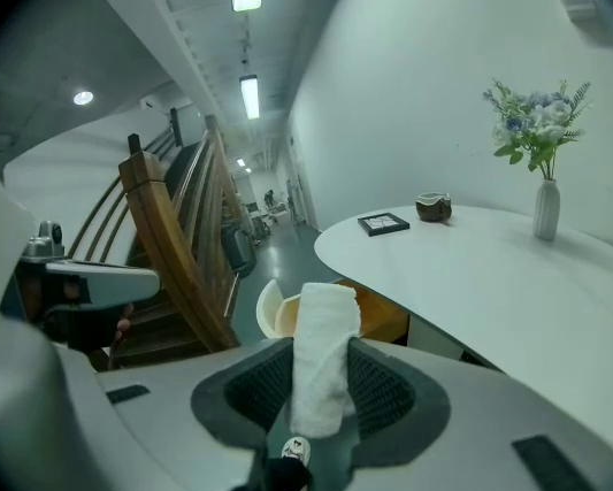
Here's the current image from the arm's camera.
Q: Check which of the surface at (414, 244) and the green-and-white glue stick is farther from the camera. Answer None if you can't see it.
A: None
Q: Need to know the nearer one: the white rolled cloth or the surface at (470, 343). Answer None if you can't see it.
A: The white rolled cloth is the nearer one.
